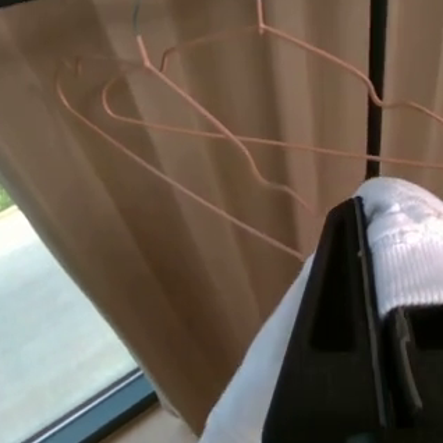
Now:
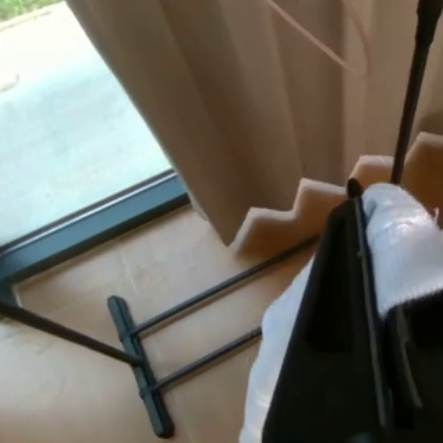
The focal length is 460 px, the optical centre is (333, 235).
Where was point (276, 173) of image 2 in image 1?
[236, 334]
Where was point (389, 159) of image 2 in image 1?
hidden
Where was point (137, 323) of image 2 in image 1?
out of view
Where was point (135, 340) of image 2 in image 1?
out of view
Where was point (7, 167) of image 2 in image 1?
out of view
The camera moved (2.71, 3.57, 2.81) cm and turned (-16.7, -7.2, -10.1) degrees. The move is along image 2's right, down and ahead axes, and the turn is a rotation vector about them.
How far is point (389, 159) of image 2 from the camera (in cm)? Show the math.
Same point in image 1: hidden, so can't triangulate
Depth ≈ 147.7 cm
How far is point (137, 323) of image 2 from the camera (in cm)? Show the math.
Same point in image 1: out of view, so can't triangulate
Depth ≈ 128.9 cm
